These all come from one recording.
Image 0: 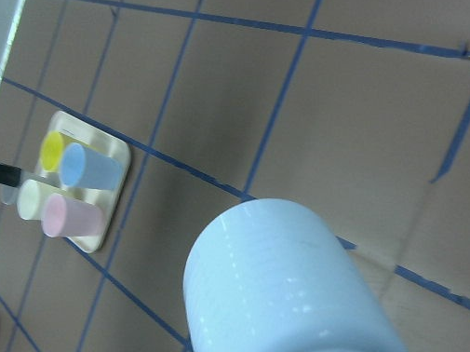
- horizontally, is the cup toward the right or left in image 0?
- Left.
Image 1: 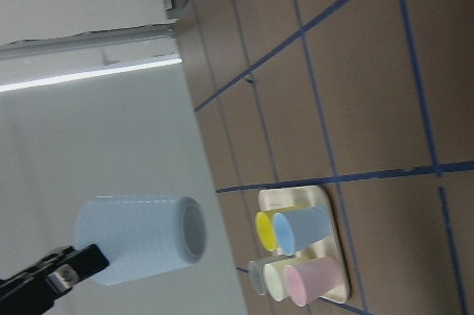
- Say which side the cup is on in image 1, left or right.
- Right.
